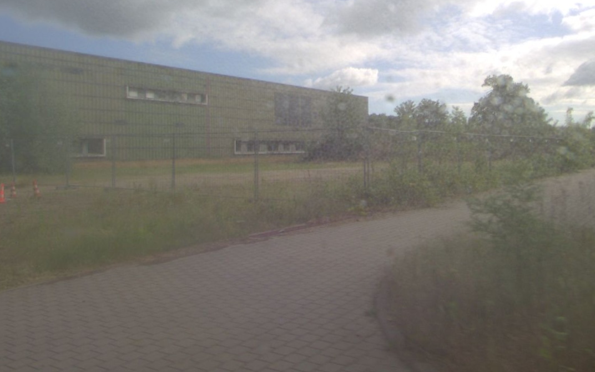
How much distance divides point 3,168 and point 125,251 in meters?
27.5

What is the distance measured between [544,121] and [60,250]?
254 feet

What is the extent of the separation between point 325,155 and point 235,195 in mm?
42740

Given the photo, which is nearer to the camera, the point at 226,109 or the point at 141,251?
the point at 141,251

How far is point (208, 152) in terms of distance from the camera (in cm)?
6504

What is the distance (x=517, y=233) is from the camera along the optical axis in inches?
174

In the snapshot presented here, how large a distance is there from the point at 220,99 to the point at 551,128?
40427 millimetres

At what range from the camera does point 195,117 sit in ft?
207

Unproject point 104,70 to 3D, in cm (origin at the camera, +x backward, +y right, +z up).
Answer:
(-5379, -1849, 1076)

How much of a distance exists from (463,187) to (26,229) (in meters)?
12.1

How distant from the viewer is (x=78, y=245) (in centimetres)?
836

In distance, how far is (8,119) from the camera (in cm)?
3093

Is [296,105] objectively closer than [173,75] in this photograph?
No

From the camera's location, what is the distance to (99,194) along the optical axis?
59.3 feet

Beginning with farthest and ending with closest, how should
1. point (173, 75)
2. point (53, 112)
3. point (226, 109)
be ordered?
point (226, 109) > point (173, 75) > point (53, 112)

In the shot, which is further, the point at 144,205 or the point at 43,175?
the point at 43,175

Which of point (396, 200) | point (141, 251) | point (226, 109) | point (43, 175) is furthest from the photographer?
point (226, 109)

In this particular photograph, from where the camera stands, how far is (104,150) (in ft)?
178

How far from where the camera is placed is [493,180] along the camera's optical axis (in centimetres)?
2107

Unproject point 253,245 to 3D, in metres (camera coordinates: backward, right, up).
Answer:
(-8.63, -0.67, -0.87)

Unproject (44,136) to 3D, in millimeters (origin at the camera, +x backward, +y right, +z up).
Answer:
(-31611, -14000, 2715)

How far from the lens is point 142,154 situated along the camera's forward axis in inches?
2273

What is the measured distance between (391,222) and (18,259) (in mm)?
6424
